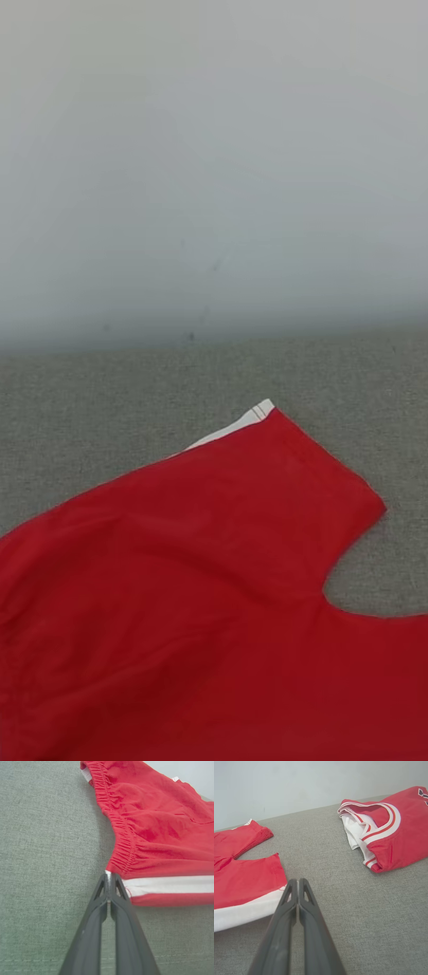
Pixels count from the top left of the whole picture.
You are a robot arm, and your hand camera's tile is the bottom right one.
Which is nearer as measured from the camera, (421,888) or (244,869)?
(421,888)

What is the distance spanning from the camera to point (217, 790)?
532 millimetres

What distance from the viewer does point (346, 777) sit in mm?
582

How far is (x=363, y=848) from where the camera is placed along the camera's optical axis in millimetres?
219

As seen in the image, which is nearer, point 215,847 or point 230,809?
point 215,847

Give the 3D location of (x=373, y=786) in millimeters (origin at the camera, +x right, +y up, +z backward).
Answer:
(203, 319, -612)

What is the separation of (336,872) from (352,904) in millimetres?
53

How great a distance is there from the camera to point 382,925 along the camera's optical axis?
149 mm

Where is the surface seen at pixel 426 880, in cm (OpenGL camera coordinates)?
(12.5, -1.6, -18.4)

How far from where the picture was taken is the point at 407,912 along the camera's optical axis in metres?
0.157

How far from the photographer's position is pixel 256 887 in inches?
7.38

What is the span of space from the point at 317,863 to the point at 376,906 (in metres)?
0.101

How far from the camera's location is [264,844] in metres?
0.281

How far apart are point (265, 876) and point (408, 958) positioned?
0.187 m

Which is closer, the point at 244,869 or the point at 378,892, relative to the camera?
the point at 378,892

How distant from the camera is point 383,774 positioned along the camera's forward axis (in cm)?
59.4

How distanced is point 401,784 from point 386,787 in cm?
6.0
